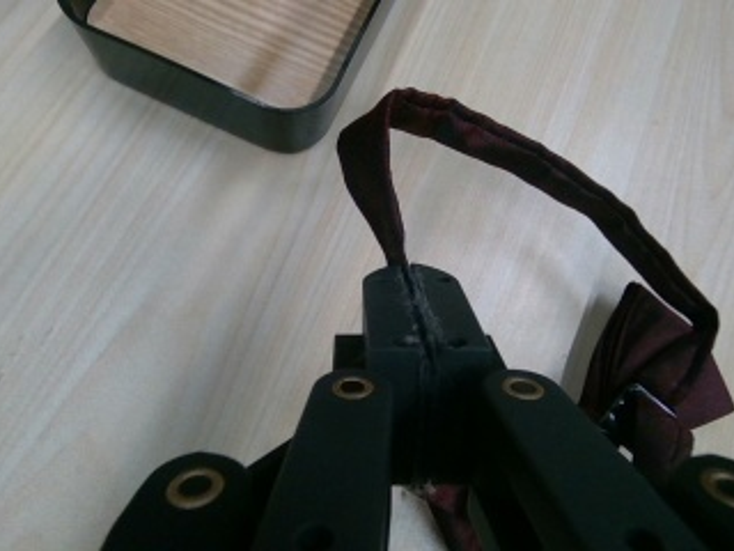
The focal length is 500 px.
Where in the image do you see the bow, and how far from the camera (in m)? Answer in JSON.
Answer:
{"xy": [659, 350], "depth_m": 0.181}

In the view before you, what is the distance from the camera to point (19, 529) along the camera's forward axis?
14.7 centimetres

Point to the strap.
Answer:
[519, 173]

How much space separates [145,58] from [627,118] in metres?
0.195

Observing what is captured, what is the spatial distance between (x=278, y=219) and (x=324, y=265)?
0.024 m

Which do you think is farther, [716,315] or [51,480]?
[716,315]

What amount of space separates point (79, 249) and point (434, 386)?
0.143 m

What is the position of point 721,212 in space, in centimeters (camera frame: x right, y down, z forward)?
(15.2, -2.7, 21.4)

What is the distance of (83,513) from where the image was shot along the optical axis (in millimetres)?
150

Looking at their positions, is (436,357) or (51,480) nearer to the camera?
(436,357)

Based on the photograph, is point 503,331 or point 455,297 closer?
point 455,297

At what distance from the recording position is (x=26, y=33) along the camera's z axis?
0.184 metres

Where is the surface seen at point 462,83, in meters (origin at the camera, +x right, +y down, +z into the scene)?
(0.040, -0.081, 0.209)

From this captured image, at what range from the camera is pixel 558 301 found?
192 mm

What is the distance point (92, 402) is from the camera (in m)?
0.158

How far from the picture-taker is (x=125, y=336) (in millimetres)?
164

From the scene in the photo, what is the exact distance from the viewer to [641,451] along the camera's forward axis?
169 millimetres

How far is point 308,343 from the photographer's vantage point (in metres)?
0.174

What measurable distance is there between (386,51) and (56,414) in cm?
18.2
